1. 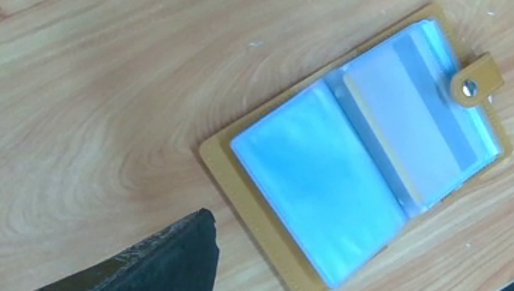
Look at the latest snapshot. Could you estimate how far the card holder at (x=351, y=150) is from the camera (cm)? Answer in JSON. {"answer_cm": 32.8}
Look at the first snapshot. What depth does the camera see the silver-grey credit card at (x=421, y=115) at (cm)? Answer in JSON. {"answer_cm": 33.4}
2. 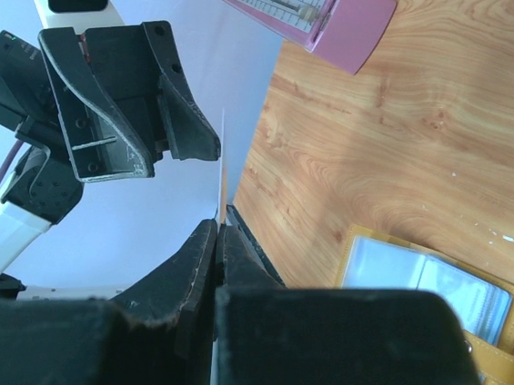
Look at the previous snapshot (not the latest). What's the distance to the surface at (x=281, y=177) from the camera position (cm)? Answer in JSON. {"answer_cm": 31.7}
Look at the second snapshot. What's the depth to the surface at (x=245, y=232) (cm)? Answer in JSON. {"answer_cm": 74.5}
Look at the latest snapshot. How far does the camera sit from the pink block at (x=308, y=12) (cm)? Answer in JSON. {"answer_cm": 43.3}
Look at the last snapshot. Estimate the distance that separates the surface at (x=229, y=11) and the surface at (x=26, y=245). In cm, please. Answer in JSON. {"answer_cm": 52.6}
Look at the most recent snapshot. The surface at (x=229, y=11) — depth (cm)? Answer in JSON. {"answer_cm": 69.8}
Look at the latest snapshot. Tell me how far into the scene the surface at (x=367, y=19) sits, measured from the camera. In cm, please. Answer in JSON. {"answer_cm": 43.7}
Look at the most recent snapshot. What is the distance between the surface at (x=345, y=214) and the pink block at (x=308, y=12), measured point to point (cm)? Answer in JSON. {"answer_cm": 23.2}
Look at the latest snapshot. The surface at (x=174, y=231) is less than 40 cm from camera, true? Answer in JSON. {"answer": false}
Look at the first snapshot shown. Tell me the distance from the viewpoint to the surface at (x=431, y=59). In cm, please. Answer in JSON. {"answer_cm": 33.5}
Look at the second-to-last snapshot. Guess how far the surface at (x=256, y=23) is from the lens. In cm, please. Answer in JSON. {"answer_cm": 32.9}
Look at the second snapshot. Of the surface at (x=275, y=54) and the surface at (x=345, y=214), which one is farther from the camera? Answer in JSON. {"answer": "surface at (x=275, y=54)"}
